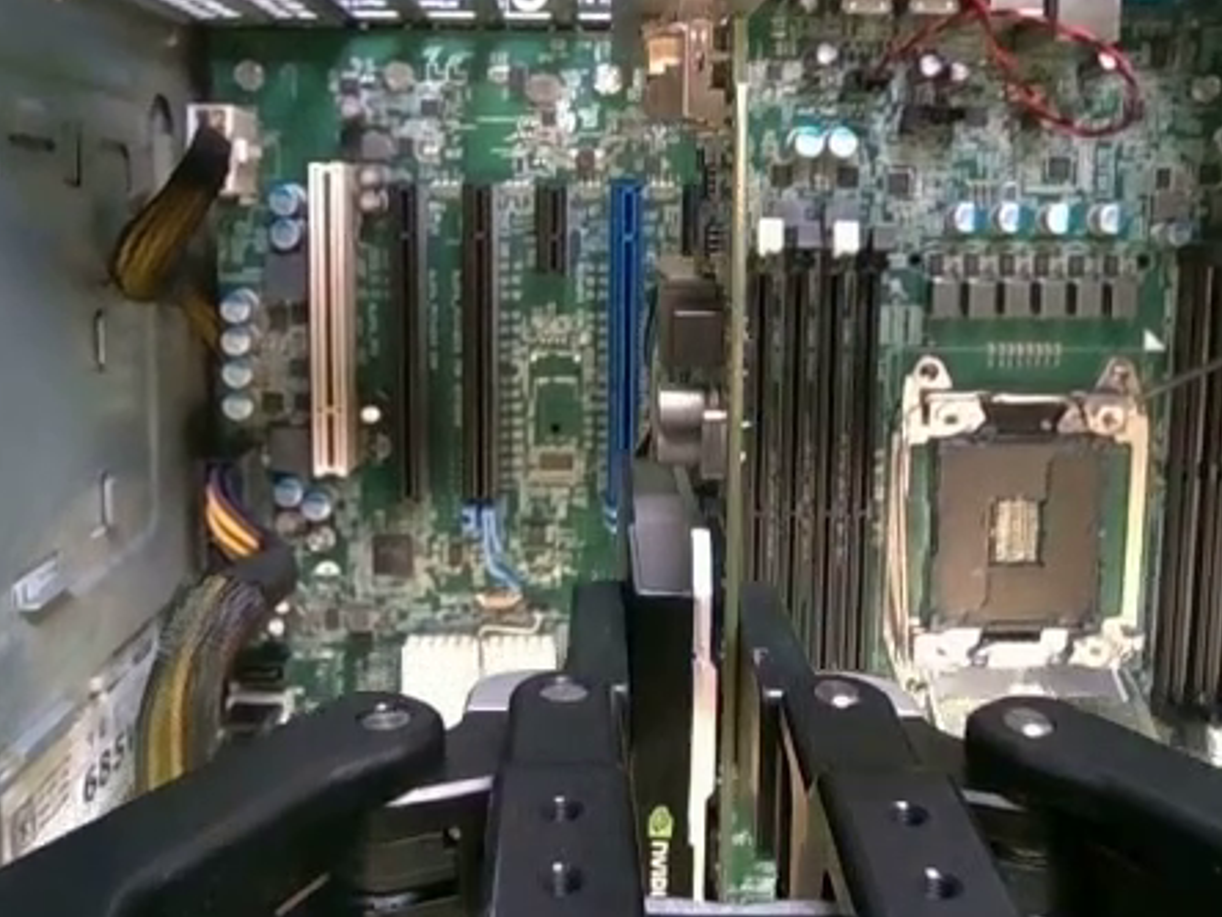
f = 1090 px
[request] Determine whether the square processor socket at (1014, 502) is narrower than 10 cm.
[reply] yes
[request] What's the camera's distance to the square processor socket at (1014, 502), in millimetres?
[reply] Close to 314 mm.
